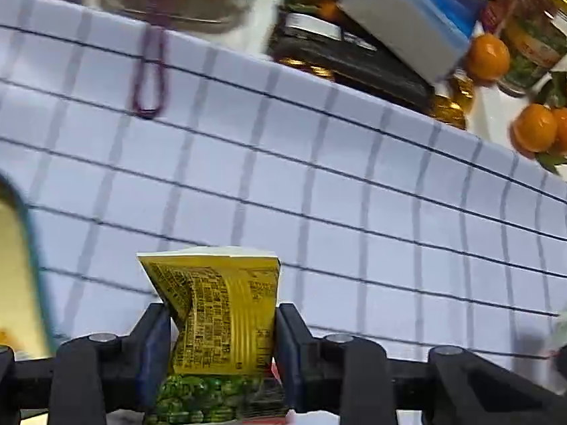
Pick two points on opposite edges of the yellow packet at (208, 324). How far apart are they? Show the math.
True size ≈ 3.7 cm
Edge pixels: (208, 248), (208, 373)
Apparent size = 373 − 248 = 125 px
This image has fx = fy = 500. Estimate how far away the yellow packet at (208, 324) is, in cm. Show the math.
Depth = focal length × true size ÷ apparent size = 500 × 3.7 ÷ 125 = 14.8 cm
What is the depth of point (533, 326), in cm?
30.6
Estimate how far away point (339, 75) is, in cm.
35.5
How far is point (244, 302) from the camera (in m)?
0.143
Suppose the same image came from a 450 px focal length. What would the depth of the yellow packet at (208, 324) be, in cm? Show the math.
Depth = focal length × true size ÷ apparent size = 450 × 3.7 ÷ 125 = 13.3 cm
